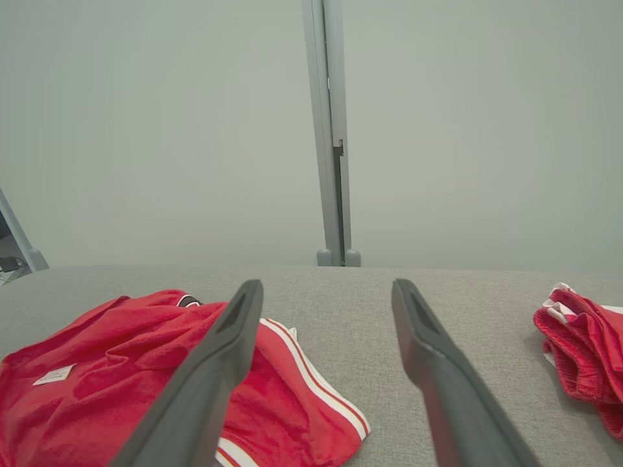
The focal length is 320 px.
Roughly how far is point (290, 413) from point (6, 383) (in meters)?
0.26

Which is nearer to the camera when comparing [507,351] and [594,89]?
[507,351]

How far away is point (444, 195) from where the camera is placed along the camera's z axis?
0.70 m

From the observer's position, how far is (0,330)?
16.08 inches

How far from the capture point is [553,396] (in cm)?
23.9

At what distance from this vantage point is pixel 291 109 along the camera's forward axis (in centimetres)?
70.5

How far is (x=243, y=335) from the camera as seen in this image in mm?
80

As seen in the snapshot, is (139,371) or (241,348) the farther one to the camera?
(139,371)

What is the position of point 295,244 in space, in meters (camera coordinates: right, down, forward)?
(-0.042, 0.028, 0.835)

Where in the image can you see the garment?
[101, 363]

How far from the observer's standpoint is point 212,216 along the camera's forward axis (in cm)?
85.2

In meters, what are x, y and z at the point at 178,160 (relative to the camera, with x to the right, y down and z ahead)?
(-0.326, -0.177, 0.807)

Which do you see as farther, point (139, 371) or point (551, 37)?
point (551, 37)

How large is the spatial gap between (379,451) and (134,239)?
0.93m

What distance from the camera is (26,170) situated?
91.6cm

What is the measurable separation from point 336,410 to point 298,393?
32 millimetres

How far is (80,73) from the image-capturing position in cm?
76.9

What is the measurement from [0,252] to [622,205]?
8.069ft
